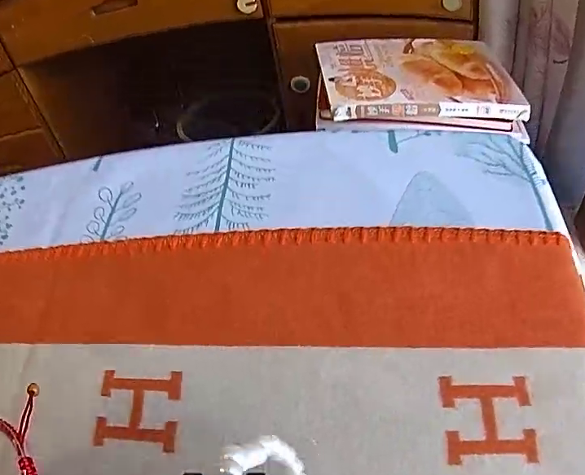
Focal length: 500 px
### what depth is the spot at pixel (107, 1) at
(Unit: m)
0.74 meters

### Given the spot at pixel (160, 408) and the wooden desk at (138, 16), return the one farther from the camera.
the wooden desk at (138, 16)

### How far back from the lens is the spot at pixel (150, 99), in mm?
1133 millimeters

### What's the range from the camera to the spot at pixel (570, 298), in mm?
248 millimeters

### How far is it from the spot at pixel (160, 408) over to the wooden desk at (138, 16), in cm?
74 centimeters

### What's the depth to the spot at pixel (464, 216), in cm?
29 centimeters

